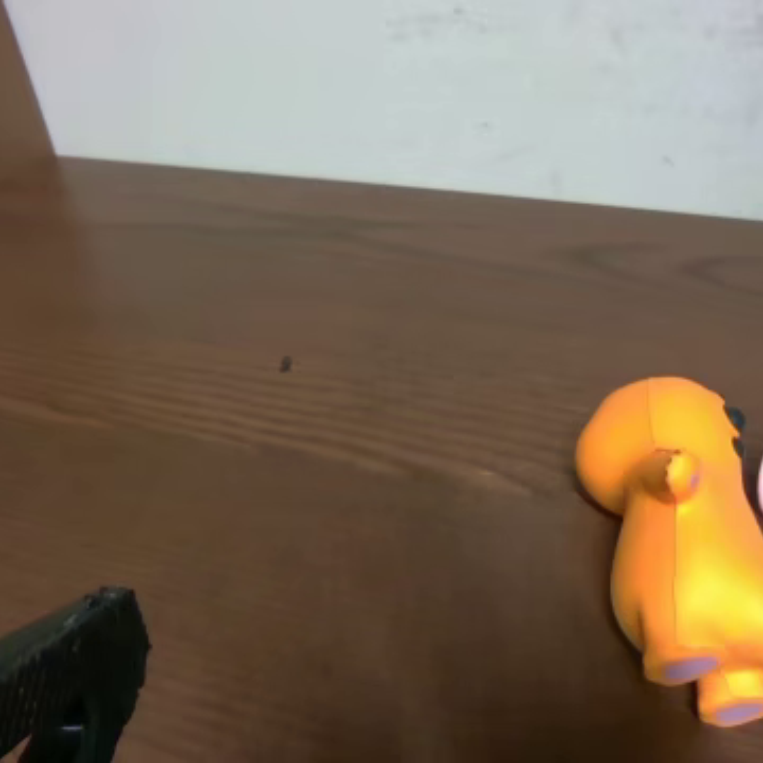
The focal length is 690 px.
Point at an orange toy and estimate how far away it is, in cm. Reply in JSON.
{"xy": [711, 602], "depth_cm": 22.3}
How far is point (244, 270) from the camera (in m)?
0.50
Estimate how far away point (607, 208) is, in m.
0.59
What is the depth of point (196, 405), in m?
0.38
